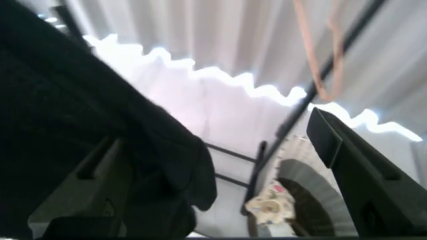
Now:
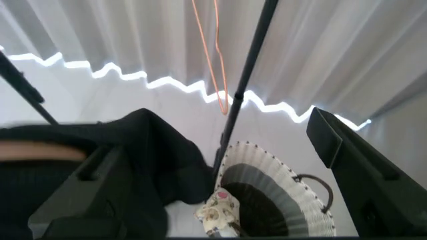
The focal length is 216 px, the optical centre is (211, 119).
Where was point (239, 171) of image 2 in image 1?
[288, 167]
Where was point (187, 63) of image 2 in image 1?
[238, 52]
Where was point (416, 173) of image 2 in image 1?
out of view
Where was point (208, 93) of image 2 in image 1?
[256, 85]
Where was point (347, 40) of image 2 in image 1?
out of view
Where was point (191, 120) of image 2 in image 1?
[234, 111]
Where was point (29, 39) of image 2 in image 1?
[88, 20]
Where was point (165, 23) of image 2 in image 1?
[222, 9]
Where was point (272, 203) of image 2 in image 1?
[318, 205]
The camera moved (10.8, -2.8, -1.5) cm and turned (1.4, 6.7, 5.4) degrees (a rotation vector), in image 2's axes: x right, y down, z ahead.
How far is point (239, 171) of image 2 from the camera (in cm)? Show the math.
In image 1: (288, 167)
Lens distortion: small
Without the rotation = (288, 167) rotated by (-1.4, -6.7, -5.4) degrees = (265, 165)
Parallax in x = 265 - 239 = 26 px
Pixels from centre = 265 - 211 = 54 px
Depth = (focal length * move right - pixels from centre * move ahead) / parallax = (216 * 10.8 - 54 * (-1.5)) / 26 = (2332.8 - (-81)) / 26 = 2413.8 / 26 = 92.8 cm
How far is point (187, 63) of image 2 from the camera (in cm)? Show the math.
In image 1: (238, 52)
Lens distortion: small
Without the rotation = (238, 52) rotated by (-1.4, -6.7, -5.4) degrees = (206, 57)
Parallax in x = 206 - 187 = 19 px
Pixels from centre = 206 - 211 = -5 px
Depth = (focal length * move right - pixels from centre * move ahead) / parallax = (216 * 10.8 - (-5) * (-1.5)) / 19 = (2332.8 - 7.5) / 19 = 2325.3 / 19 = 122.4 cm
